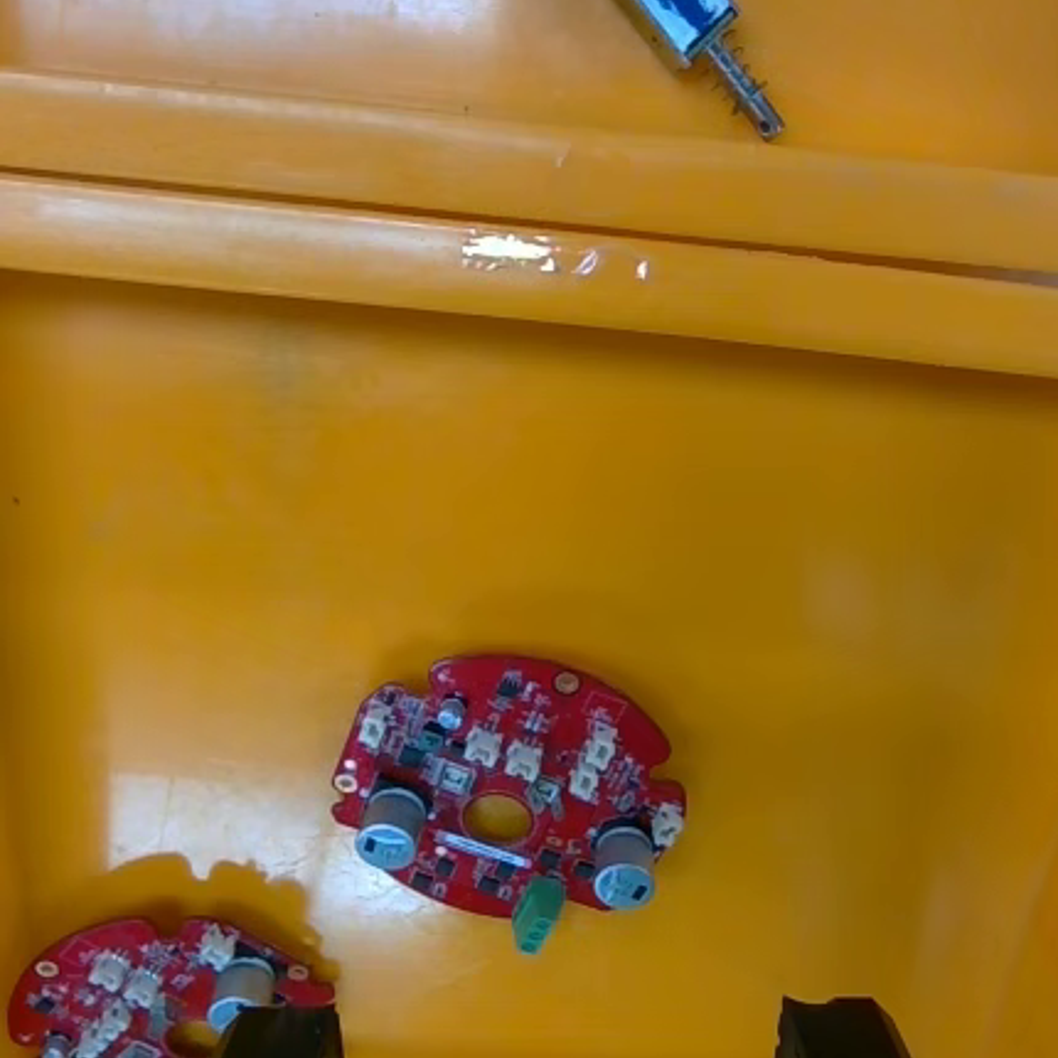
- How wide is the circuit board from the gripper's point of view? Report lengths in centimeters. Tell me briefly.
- The circuit board is roughly 8.6 cm across.
